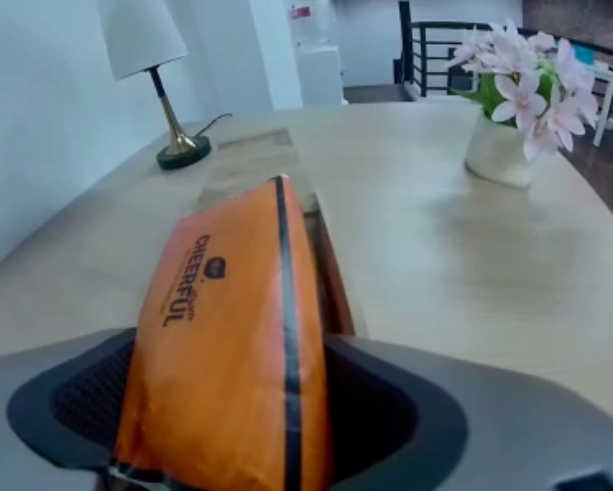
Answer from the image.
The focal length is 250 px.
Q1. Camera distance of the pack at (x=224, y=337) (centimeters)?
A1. 9.1 cm.

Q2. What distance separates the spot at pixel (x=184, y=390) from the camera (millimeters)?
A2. 80 mm.

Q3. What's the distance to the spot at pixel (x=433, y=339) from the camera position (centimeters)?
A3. 18.9 cm.

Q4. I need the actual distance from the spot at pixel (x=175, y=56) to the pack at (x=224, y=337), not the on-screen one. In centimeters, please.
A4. 47.2 cm.

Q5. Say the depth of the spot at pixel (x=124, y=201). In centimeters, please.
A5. 37.6 cm.

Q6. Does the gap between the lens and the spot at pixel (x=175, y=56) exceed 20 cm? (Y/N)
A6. Y.

